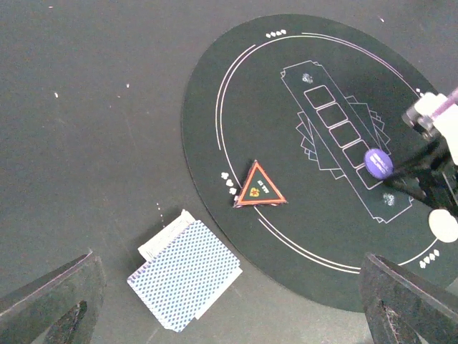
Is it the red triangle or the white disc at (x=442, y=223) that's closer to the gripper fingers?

the red triangle

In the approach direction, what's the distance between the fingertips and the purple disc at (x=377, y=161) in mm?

305 millimetres

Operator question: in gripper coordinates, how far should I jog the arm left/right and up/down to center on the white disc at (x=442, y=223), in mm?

right 304 millimetres, then down 168 millimetres

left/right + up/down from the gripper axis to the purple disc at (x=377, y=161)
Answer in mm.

right 210 millimetres, then down 88 millimetres

